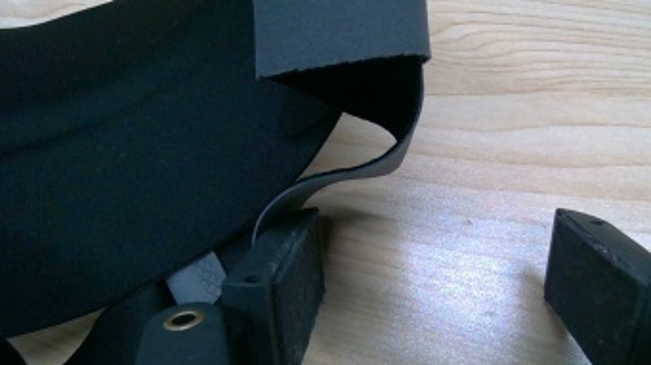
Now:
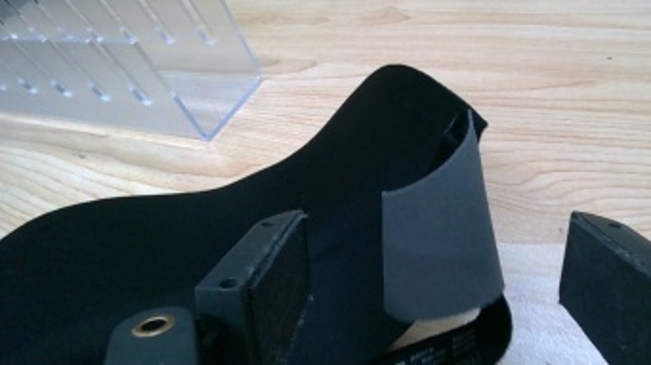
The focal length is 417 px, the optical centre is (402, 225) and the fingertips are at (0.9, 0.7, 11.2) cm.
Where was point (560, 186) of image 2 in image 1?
[476, 38]
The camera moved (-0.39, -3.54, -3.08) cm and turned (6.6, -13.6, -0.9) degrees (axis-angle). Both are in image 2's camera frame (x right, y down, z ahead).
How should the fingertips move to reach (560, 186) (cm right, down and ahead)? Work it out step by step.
Match in image 1: (476, 38)
Lens distortion: small
With the camera's turn undone = (476, 38) rotated by (-6.6, 13.6, 0.9) degrees = (582, 84)
Disparity in y = 84 − 186 = -102 px
Pixels from centre = 84 − 225 = -141 px
Depth = (focal length × move down − pixels from centre × move ahead) / disparity = (417 × (-3.54) − (-141) × (-3.08)) / (-102) = (-1476.18 − 434.28) / (-102) = -1910.46 / (-102) = 18.7 cm
Right of the camera = (x − centre x) × depth / focal length = (560 − 402) × 18.7 / 417 = 7.1 cm
Down from the camera = (y − centre y) × depth / focal length = (186 − 225) × 18.7 / 417 = -1.7 cm
Offset = (right, down, depth) − fingertips = (7.1, -1.7, 18.7) − (0.9, 0.7, 11.2) = (6.2, -2.4, 7.5) cm
Would closing now pinch that exact spot? no
